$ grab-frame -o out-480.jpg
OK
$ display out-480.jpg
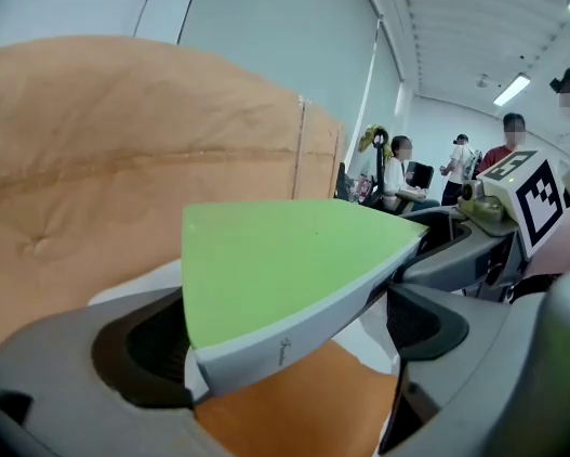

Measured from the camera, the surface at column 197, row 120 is 28 centimetres away.
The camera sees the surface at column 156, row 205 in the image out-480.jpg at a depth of 30 centimetres.
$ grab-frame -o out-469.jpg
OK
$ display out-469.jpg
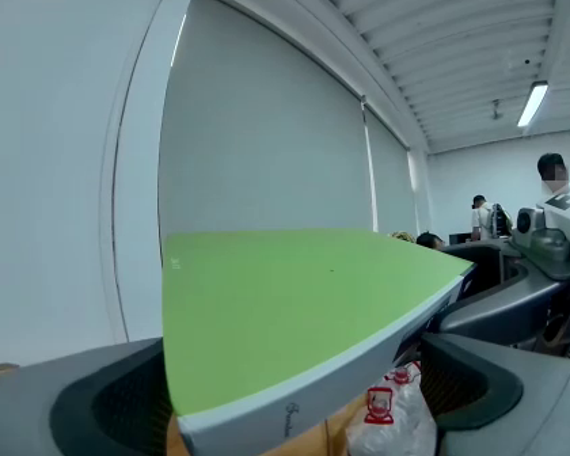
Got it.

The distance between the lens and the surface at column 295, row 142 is 105 centimetres.
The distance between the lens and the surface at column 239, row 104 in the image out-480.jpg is 33 centimetres.
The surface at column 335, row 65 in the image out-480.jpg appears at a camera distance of 74 centimetres.
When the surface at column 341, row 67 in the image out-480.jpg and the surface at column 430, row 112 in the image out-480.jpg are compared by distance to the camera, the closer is the surface at column 341, row 67 in the image out-480.jpg.
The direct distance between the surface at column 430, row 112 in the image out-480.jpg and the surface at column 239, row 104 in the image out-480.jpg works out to 429 centimetres.
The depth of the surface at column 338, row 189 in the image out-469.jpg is 129 centimetres.
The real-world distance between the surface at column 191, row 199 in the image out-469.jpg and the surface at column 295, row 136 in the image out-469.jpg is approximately 67 centimetres.
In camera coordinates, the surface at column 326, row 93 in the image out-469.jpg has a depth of 134 centimetres.
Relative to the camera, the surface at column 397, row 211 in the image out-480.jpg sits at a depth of 122 centimetres.
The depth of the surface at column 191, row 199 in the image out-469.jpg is 65 centimetres.
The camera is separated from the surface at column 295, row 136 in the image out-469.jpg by 105 centimetres.
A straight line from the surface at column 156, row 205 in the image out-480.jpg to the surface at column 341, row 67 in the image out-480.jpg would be 136 centimetres long.
